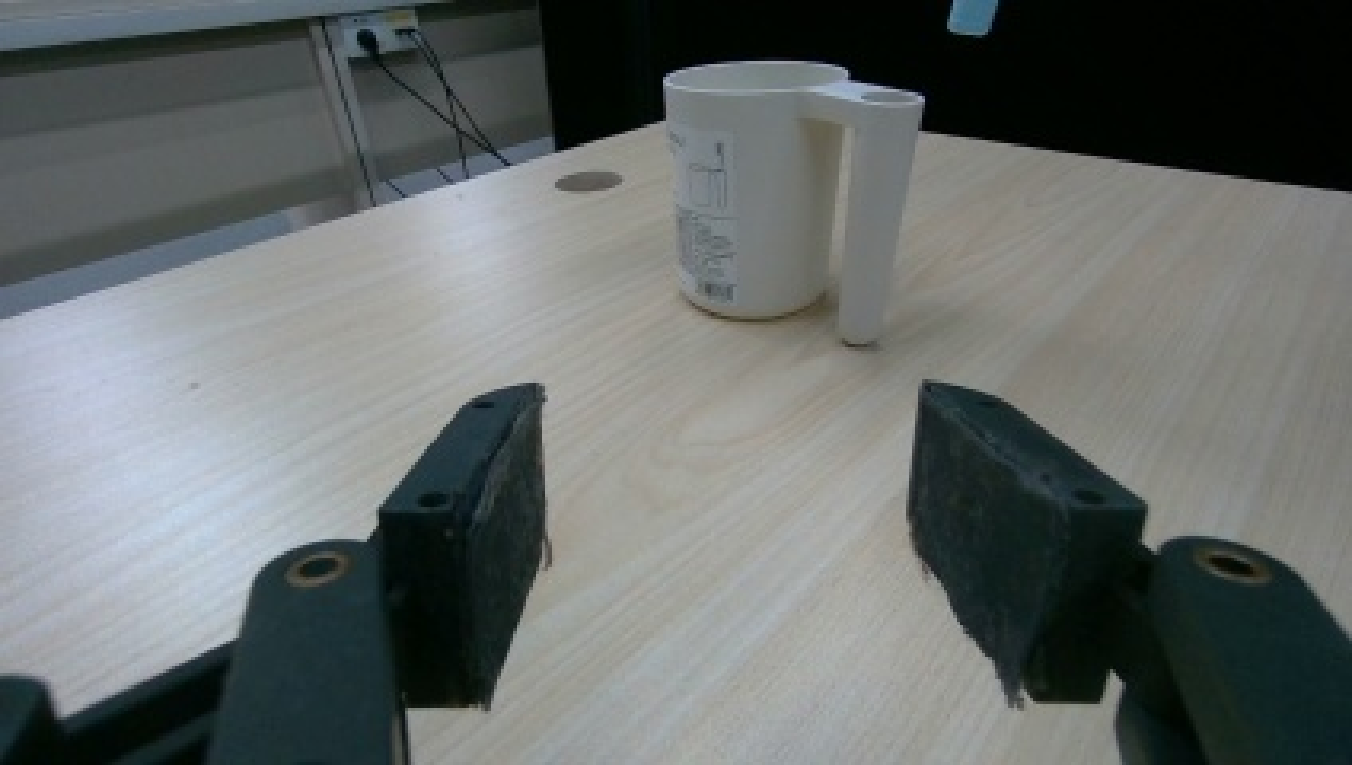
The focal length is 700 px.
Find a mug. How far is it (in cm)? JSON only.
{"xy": [754, 189], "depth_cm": 27.0}
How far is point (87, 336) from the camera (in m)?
0.319
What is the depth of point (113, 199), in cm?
119.4
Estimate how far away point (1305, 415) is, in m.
0.240
